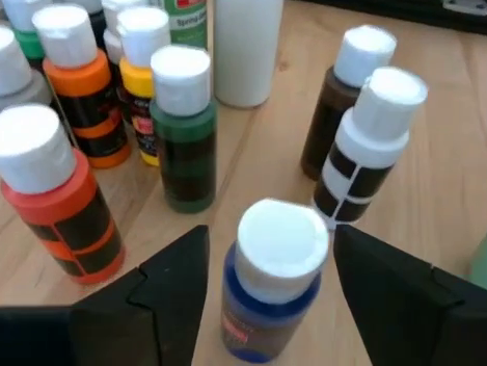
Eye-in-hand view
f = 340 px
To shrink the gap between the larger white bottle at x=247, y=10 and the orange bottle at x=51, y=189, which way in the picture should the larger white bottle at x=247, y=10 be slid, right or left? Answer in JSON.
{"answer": "left"}
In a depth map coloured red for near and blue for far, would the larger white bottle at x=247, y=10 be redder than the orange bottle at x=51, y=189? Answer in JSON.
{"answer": "no"}
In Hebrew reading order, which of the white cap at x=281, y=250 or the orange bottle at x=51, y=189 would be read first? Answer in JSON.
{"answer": "the white cap"}
